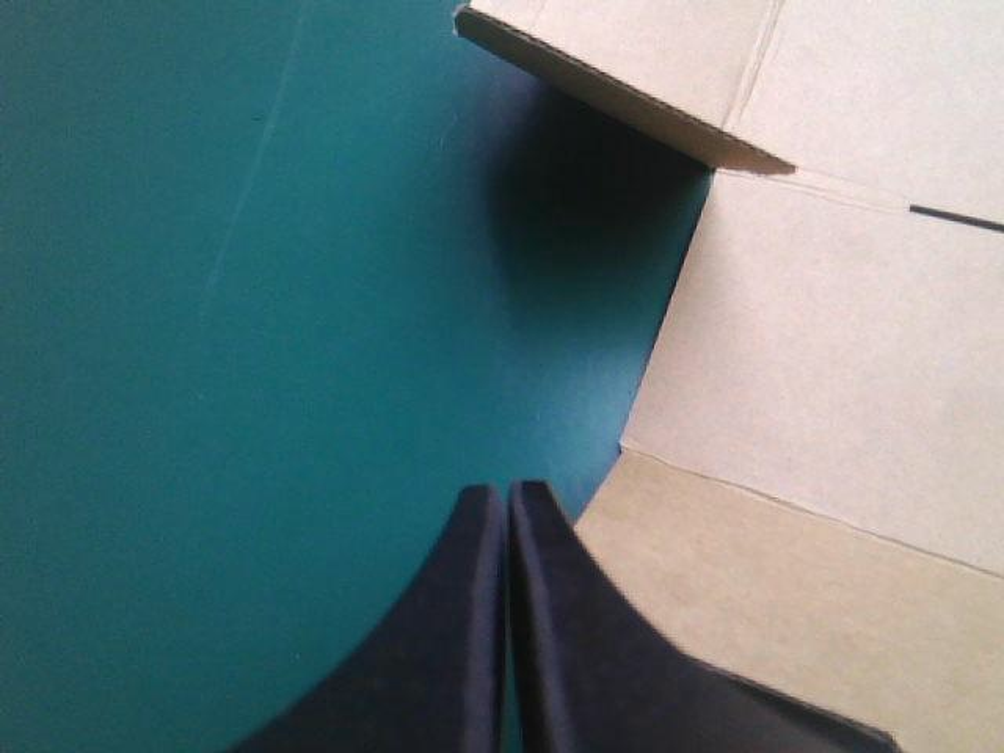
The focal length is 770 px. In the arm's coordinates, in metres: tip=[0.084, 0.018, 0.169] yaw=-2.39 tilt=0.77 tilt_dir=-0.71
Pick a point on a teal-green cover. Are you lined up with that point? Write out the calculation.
Teal-green cover: pixel (236, 316)
Going straight down, the gripper lands at: (543, 594)
Offset right in the image ≈ -0.097 m
Offset up in the image ≈ 0.092 m
Image right, in the arm's axes = (cos(yaw), sin(yaw)) = (cos(-2.39), sin(-2.39)) = (-0.731, -0.683)
Image up, in the arm's axes = (-sin(yaw), cos(yaw)) = (0.683, -0.731)
Move = offset right × image right + offset up × image up = -0.097 × (-0.731, -0.683) + 0.092 × (0.683, -0.731) = (0.134, -0.001) m
Goal = tip + move = (0.084, 0.018) + (0.134, -0.001) = (0.218, 0.017) m
Length of the move = √(0.134² + (-0.001)²) = 0.134 m
Lined up (within 0.02 m)? 0.134 ≥ 0.02, so no
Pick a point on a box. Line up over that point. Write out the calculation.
Box: pixel (832, 360)
Going straight down, the gripper lands at: (543, 594)
Offset right in the image ≈ 0.084 m
Offset up in the image ≈ 0.059 m
Image right, in the arm's axes = (cos(yaw), sin(yaw)) = (cos(-2.39), sin(-2.39)) = (-0.731, -0.683)
Image up, in the arm's axes = (-sin(yaw), cos(yaw)) = (0.683, -0.731)
Move = offset right × image right + offset up × image up = 0.084 × (-0.731, -0.683) + 0.059 × (0.683, -0.731) = (-0.021, -0.101) m
Goal = tip + move = (0.084, 0.018) + (-0.021, -0.101) = (0.063, -0.083) m
Length of the move = √((-0.021)² + (-0.101)²) = 0.103 m
Lined up before moving (within 0.02 m)? 0.103 ≥ 0.02, so no
